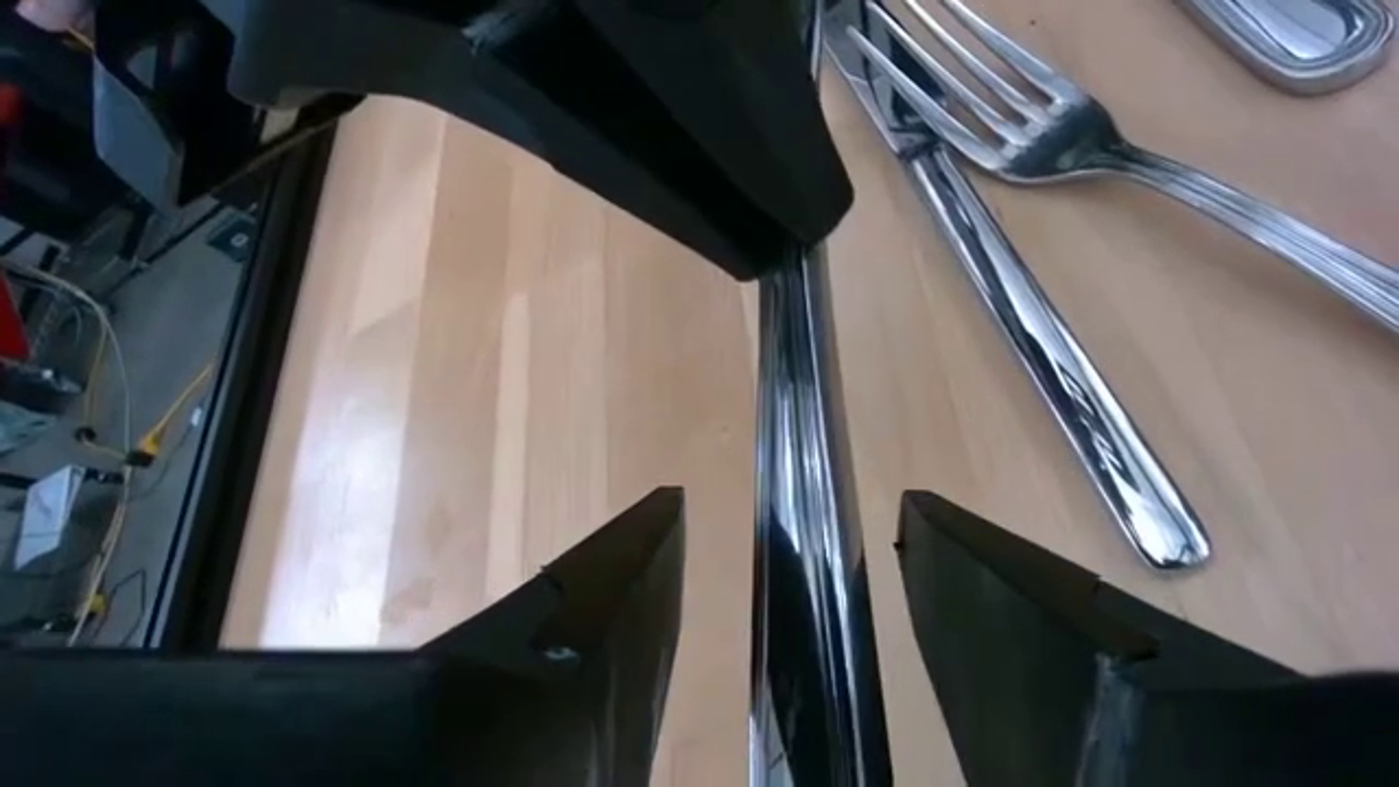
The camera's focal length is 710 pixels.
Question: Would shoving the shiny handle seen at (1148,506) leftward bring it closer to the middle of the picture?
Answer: Yes

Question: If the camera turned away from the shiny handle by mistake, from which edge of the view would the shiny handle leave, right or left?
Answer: Right

